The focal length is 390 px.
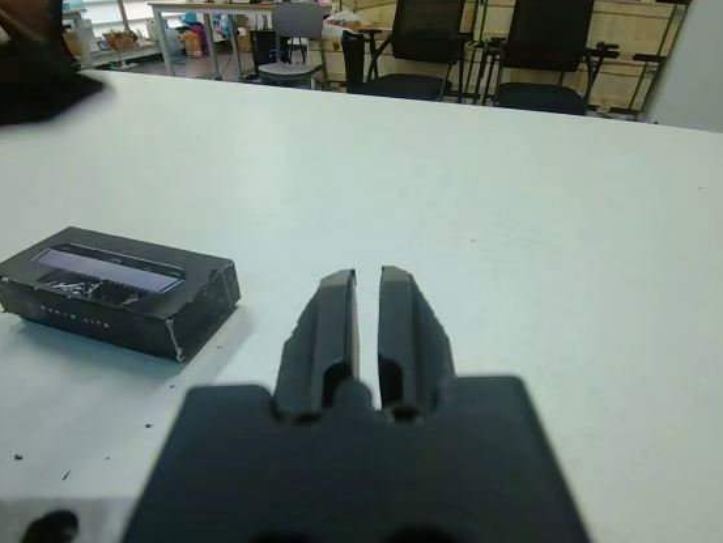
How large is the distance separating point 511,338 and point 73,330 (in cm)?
23.3

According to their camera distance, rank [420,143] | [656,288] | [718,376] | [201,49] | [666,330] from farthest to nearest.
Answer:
[201,49], [420,143], [656,288], [666,330], [718,376]

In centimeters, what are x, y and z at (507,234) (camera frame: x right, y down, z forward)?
(11.4, -2.8, 30.3)

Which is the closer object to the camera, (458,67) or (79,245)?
(79,245)

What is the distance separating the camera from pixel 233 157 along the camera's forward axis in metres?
0.438

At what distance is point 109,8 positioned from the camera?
3.892 m

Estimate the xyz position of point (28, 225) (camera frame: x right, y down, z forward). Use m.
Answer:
(-0.257, -0.035, 0.301)

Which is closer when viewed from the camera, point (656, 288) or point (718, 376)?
point (718, 376)

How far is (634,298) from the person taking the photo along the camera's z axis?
239mm

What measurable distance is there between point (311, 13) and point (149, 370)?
297.7cm

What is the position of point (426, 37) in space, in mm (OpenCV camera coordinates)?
(397, -1417, 2422)

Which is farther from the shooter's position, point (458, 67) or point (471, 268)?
point (458, 67)

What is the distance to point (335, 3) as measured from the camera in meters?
2.943

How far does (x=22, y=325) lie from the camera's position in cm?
21.0

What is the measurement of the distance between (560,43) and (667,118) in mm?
742

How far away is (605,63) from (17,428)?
296.9 cm

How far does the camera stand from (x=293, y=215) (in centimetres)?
32.5

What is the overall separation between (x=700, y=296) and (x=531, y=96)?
223.5 cm

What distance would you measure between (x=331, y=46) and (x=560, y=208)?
9.131ft

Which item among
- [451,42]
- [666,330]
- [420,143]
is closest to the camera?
[666,330]

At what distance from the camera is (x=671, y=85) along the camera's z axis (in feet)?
7.130

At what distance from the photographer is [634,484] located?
0.475ft

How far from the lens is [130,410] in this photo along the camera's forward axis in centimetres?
16.8
